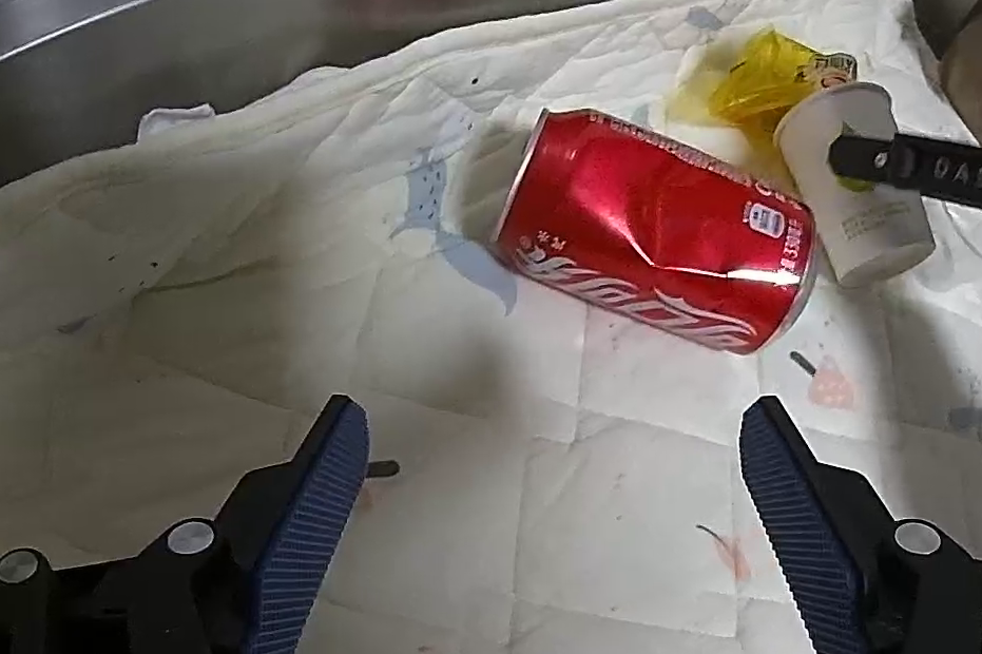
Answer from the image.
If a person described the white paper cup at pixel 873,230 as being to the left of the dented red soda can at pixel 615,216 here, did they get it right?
no

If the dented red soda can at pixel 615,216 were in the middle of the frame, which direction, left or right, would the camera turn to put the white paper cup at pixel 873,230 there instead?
right

